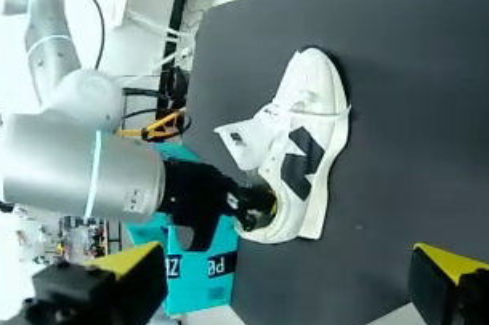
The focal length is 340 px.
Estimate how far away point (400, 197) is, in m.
0.389
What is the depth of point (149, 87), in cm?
324.5
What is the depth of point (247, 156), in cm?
42.0
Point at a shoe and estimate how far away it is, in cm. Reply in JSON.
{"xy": [292, 143], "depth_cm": 44.5}
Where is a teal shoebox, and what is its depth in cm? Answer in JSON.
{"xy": [199, 276], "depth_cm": 63.8}
